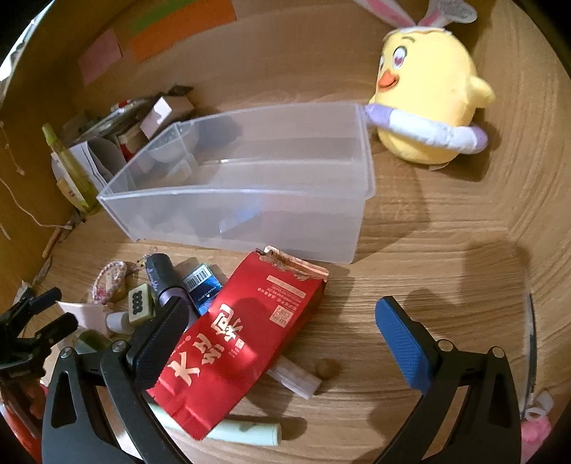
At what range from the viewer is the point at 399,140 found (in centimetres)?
19.3

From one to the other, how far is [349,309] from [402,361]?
0.228ft

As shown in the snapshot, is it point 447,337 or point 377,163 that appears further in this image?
point 377,163

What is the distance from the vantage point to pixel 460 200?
0.592 ft

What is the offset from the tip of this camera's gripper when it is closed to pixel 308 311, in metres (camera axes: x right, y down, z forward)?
(0.015, 0.010, 0.002)

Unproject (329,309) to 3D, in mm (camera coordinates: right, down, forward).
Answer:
(33, 50, 144)

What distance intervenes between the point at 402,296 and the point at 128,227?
28.3cm

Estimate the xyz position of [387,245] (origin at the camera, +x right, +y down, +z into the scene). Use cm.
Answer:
(8.8, 0.7, 16.8)

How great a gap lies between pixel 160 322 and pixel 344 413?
0.373 ft

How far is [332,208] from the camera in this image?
120 millimetres

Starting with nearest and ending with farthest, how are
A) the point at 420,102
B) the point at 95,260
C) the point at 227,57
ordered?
the point at 420,102 < the point at 95,260 < the point at 227,57

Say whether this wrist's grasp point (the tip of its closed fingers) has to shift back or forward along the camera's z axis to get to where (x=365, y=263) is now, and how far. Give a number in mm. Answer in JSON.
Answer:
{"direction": "forward", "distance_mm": 32}

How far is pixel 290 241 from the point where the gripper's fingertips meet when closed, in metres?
0.045

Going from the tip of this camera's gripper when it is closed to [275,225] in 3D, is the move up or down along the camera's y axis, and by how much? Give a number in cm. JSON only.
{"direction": "up", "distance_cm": 4.4}

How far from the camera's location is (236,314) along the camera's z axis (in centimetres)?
12.5

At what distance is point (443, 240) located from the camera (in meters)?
0.157

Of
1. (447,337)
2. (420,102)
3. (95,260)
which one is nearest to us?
(447,337)

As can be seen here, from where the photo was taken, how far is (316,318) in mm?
142

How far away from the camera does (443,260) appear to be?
145 mm

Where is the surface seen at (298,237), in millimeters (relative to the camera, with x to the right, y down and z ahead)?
(12, 1, 152)

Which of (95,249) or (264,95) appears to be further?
(264,95)

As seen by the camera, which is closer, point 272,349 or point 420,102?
point 272,349

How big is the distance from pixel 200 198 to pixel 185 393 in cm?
12.3

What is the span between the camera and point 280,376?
10.9 centimetres

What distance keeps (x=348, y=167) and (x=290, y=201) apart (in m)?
0.155

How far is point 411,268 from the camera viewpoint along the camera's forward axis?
14.9cm

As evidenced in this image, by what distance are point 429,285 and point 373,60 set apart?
31.4 centimetres
